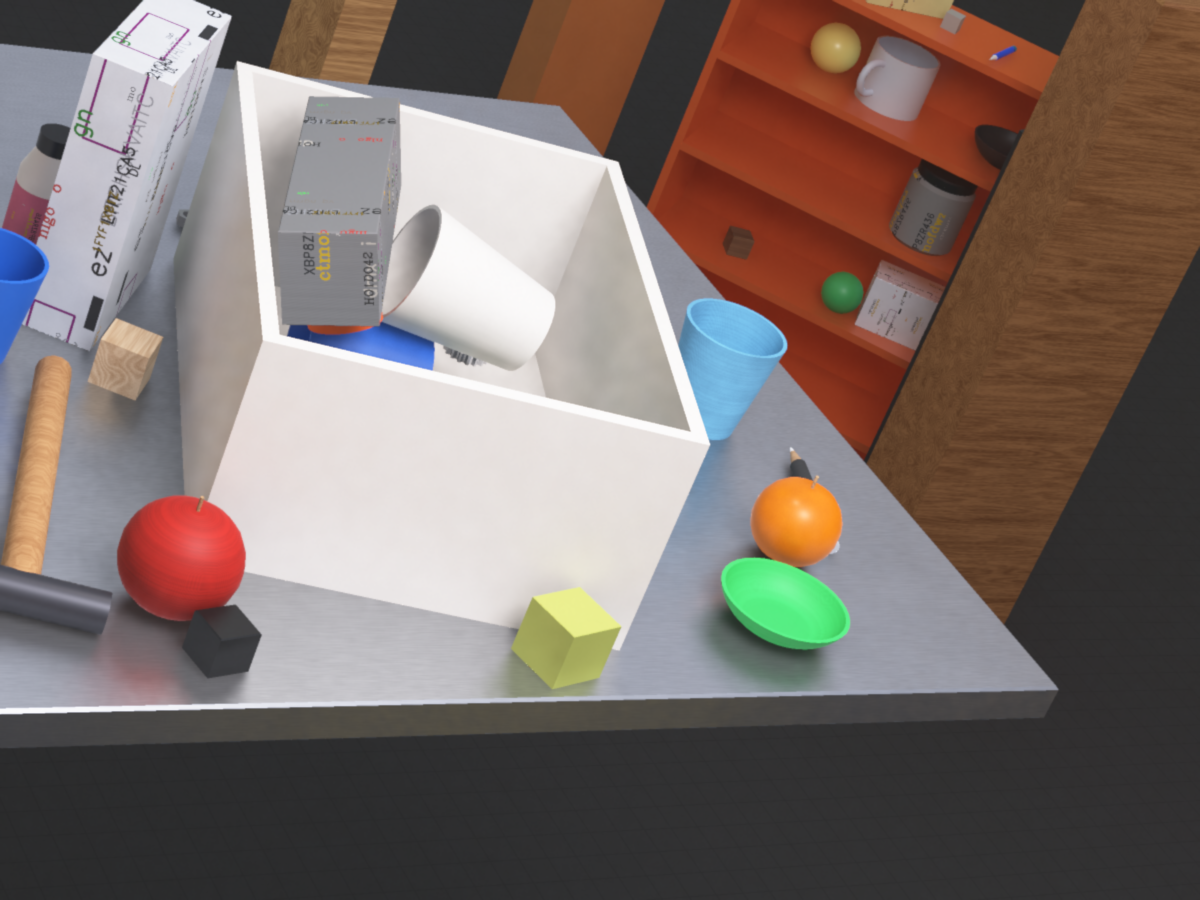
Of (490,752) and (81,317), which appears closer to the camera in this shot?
(81,317)

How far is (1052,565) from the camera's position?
4209 millimetres

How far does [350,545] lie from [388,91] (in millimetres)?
816

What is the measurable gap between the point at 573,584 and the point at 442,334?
226 millimetres

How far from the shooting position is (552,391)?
222.0 centimetres

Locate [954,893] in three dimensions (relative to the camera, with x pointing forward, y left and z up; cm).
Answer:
(342.8, -41.5, -51.9)

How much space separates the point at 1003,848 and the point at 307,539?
1837 mm

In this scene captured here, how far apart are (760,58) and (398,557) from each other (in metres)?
2.07

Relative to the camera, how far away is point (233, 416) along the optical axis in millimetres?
1843

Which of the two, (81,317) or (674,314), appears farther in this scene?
(674,314)

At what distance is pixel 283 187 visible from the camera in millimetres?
2186

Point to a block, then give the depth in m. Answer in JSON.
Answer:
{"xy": [221, 641], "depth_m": 1.771}

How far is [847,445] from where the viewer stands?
2.35 meters

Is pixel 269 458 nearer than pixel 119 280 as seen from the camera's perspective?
Yes

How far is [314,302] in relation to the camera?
77.13 inches

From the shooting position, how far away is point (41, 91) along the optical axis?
2.38 m

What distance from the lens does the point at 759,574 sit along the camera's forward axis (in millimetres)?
2099

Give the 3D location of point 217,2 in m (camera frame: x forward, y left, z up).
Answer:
(4.848, 0.633, 0.741)
